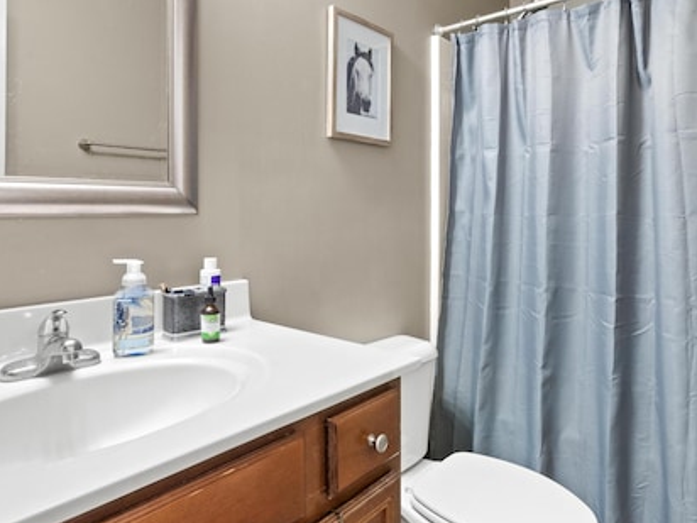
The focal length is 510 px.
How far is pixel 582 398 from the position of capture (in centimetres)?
158

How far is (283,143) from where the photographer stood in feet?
4.35

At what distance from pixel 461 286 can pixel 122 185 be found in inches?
47.3

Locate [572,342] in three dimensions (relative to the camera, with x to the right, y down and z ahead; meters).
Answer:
(0.71, 0.25, 1.61)

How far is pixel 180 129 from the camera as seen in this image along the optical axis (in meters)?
1.10

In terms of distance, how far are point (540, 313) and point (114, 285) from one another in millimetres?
1225

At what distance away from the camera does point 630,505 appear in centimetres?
153

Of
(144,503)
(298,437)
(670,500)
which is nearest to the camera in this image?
(144,503)

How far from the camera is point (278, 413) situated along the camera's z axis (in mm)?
685

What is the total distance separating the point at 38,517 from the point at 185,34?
941 millimetres

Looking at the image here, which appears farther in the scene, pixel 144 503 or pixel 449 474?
pixel 449 474

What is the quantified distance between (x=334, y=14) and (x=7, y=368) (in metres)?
1.15

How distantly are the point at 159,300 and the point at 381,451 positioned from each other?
0.54 metres

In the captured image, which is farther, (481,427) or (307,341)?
(481,427)

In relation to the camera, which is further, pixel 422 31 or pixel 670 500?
pixel 422 31

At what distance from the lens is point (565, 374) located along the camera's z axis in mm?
1626

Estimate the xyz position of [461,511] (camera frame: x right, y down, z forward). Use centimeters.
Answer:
(27, 59, 126)

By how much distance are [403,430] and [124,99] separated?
1128mm

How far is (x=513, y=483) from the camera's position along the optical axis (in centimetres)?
138

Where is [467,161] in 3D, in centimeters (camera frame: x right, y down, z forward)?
(44, -37, 182)

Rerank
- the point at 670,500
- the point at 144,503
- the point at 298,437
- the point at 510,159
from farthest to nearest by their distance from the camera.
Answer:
the point at 510,159
the point at 670,500
the point at 298,437
the point at 144,503

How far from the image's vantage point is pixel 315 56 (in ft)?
4.58

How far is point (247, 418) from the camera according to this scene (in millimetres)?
666
